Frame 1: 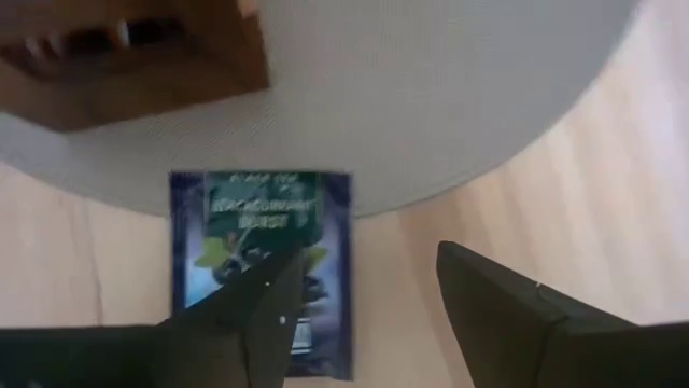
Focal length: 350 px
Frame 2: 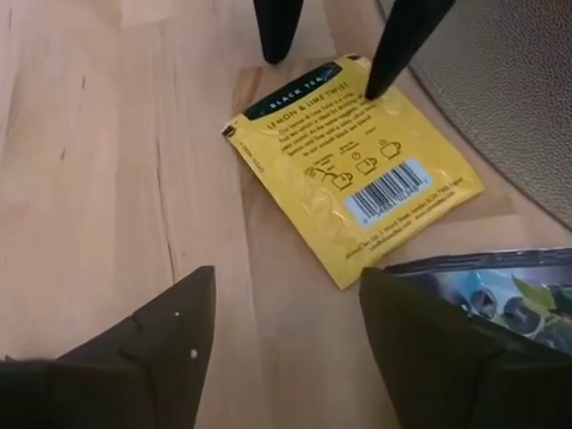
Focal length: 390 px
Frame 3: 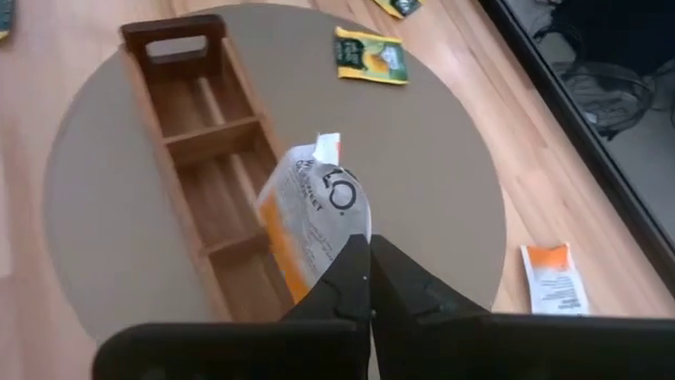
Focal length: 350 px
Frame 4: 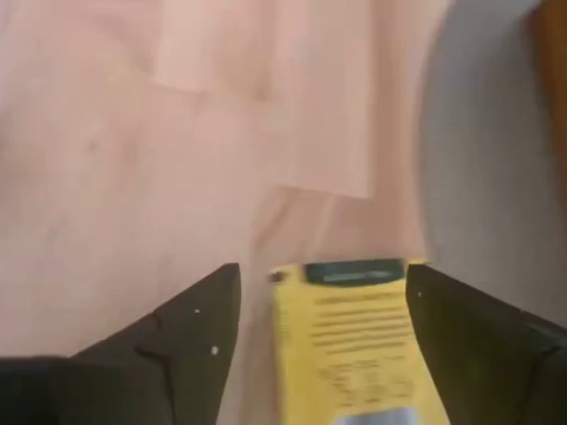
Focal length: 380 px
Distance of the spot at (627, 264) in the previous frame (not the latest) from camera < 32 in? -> Yep.
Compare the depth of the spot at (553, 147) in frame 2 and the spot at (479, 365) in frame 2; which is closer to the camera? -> Looks like the spot at (479, 365) in frame 2.
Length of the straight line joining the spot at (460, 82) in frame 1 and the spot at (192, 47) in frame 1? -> 4.2 in
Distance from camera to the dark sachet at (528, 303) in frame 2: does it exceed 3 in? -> Yep.
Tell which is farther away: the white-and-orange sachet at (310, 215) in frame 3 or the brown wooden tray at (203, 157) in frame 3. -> The brown wooden tray is the more distant one.
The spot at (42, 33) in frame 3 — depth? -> Somewhere near 11.0 in.
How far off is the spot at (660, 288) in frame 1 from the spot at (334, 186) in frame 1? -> About 6.0 in, straight-line.
